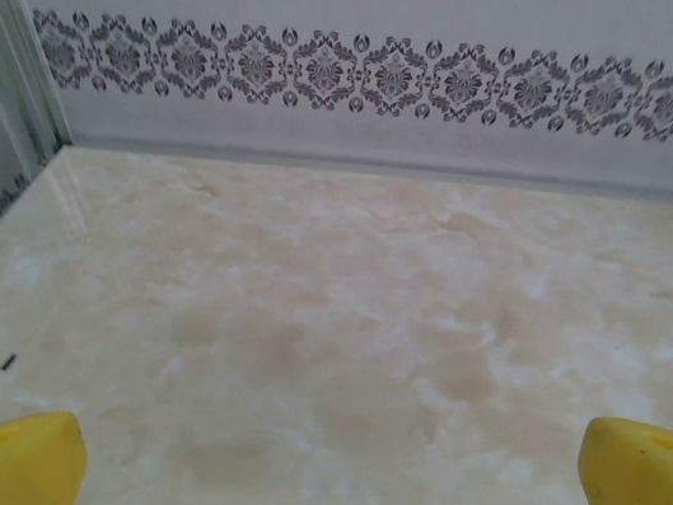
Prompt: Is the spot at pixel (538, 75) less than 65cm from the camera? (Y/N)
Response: Y

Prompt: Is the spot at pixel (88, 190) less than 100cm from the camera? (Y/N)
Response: Y

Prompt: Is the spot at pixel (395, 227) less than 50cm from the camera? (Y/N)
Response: Y

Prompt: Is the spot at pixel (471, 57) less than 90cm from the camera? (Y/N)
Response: Y

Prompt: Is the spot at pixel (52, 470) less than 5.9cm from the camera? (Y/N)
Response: N

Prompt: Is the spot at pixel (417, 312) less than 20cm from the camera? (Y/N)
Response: N

